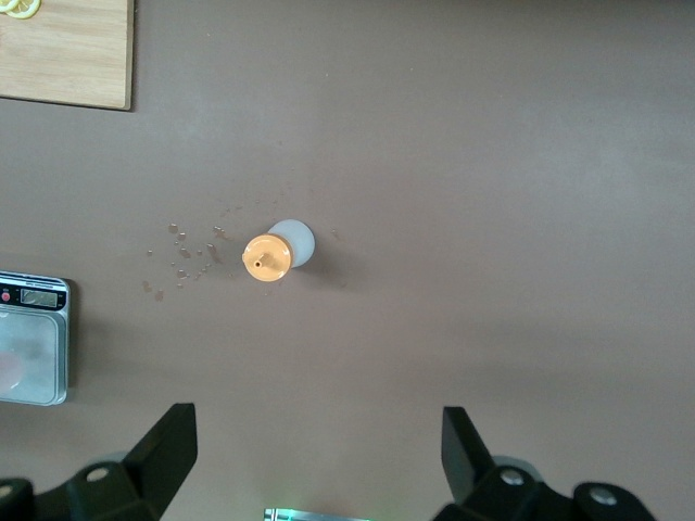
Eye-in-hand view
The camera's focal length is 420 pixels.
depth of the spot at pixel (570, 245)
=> 613 millimetres from the camera.
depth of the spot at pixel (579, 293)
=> 623 millimetres from the camera.
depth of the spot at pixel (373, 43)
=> 579 millimetres from the camera.
